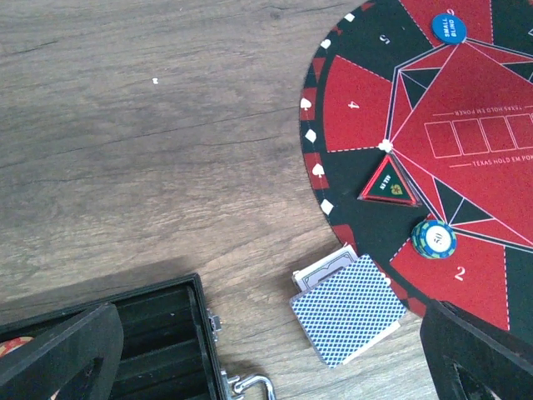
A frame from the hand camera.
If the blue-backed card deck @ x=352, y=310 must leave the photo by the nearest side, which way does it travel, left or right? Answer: right
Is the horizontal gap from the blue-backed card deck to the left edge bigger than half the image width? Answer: yes
